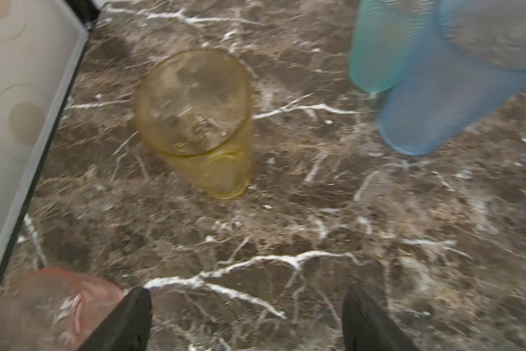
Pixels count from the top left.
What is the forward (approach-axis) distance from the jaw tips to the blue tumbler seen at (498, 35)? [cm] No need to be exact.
16 cm
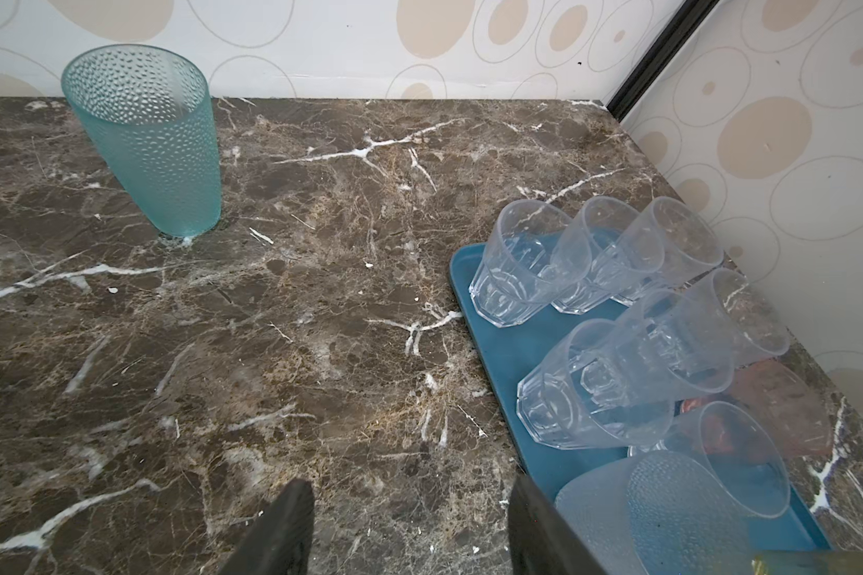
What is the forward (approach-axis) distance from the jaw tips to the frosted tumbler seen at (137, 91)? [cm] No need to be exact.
23 cm
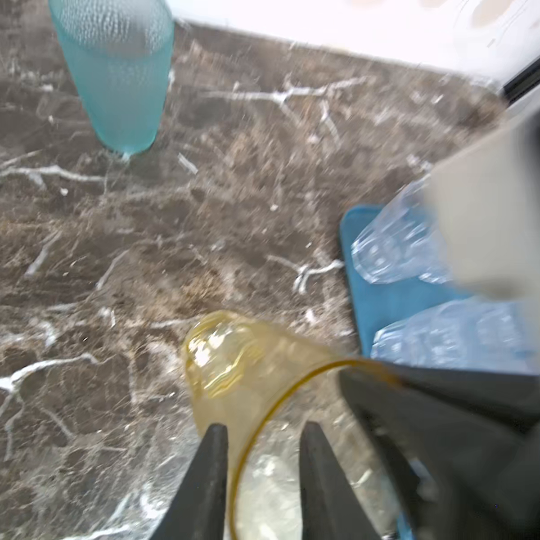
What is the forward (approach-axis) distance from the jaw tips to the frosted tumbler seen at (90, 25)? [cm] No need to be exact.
22 cm
